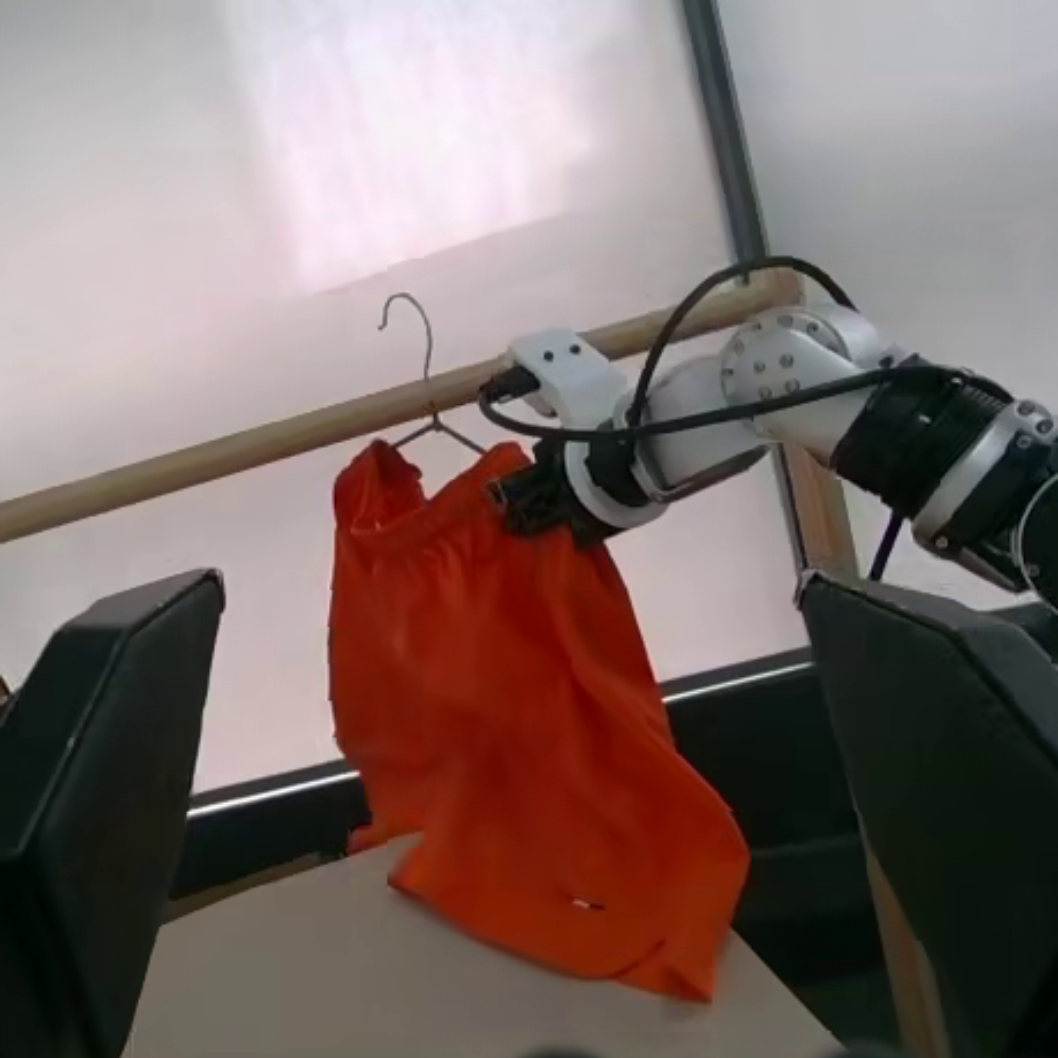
End to end, the bright orange shorts at (x=503, y=692) span about 15 inches.
The image puts the wooden rail at (x=217, y=457) at a depth of 25 inches.
